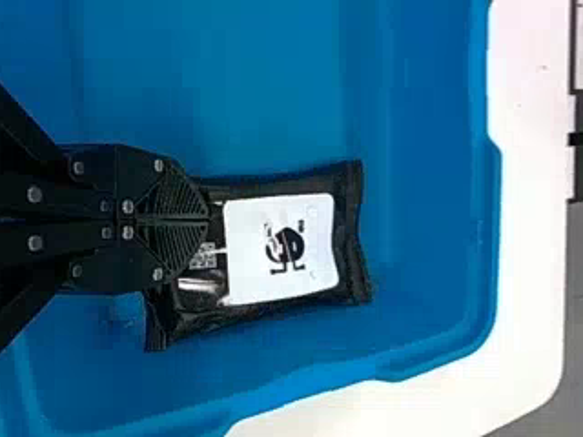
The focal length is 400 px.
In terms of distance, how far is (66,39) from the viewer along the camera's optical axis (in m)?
0.195

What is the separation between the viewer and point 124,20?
7.95 inches

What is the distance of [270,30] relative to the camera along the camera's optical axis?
0.230 m

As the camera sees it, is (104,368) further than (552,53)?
No

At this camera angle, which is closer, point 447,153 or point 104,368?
point 104,368

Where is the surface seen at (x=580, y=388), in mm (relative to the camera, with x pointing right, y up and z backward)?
(1318, -780, -1672)

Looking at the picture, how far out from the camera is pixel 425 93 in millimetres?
236

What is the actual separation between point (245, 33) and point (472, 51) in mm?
128

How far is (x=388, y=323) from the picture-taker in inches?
9.13

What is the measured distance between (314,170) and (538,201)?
226 mm

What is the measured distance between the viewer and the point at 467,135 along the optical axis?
0.707ft

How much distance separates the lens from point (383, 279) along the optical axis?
272 mm

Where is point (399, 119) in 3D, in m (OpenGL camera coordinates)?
(0.072, 0.066, -0.255)

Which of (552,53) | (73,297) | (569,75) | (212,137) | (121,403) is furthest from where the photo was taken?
(569,75)

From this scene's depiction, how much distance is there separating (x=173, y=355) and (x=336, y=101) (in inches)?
6.87

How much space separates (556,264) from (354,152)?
9.76 inches

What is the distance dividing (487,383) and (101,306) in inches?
12.29

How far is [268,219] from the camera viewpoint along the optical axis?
8.95 inches

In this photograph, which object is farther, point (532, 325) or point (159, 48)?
point (532, 325)

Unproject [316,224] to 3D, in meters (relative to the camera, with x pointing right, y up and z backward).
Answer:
(0.016, -0.004, -0.240)

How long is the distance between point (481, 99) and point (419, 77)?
4.3 centimetres

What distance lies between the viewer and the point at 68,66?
0.642 ft

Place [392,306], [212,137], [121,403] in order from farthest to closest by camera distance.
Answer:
1. [392,306]
2. [212,137]
3. [121,403]
